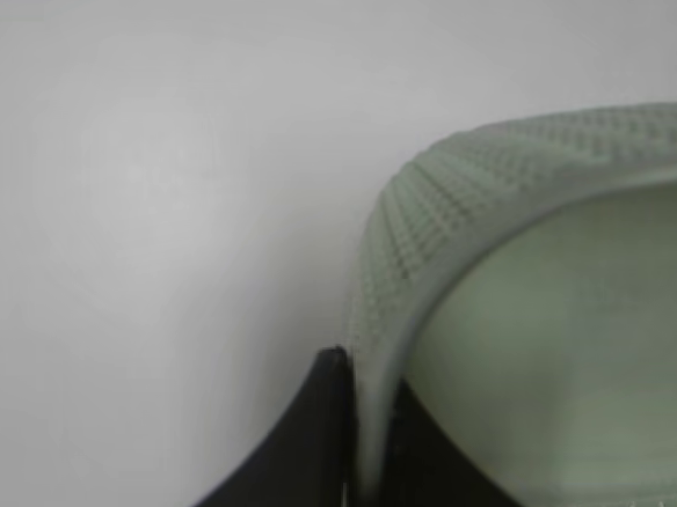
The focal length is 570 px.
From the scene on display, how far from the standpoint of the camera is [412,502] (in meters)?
0.068

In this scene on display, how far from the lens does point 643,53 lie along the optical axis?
0.335m

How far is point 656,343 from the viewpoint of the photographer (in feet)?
0.591

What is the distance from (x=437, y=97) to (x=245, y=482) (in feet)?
0.901

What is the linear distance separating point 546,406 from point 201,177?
19.5 centimetres

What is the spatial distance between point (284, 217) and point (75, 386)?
0.434 feet

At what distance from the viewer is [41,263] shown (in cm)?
27.9

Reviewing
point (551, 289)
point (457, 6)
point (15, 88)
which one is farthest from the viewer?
point (457, 6)

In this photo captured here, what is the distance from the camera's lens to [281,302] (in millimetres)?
302

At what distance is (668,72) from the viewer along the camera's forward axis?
1.112ft

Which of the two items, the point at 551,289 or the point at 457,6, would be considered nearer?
the point at 551,289

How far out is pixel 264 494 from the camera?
70 millimetres

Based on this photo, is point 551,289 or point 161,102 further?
point 161,102

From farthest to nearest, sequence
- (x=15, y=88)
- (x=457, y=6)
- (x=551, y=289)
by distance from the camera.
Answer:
(x=457, y=6) > (x=15, y=88) > (x=551, y=289)

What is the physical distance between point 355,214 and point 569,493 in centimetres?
16.8

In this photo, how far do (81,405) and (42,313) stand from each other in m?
0.050

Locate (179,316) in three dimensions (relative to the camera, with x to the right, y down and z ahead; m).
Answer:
(-0.081, 0.032, 0.292)

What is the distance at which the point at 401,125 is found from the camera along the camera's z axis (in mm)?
310

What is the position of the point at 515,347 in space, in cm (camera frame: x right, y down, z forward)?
(5.5, 2.9, 17.7)

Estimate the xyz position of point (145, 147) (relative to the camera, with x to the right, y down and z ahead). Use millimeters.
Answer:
(-96, -53, 286)

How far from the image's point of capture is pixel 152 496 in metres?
0.293

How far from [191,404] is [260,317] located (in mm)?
56

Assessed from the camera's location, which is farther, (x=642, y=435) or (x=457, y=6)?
(x=457, y=6)
